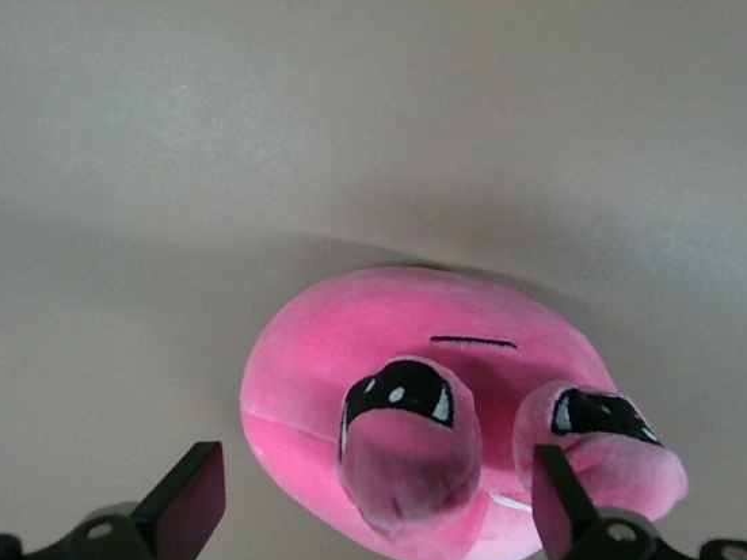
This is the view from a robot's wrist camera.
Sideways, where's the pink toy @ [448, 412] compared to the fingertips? 0.9 in to the right
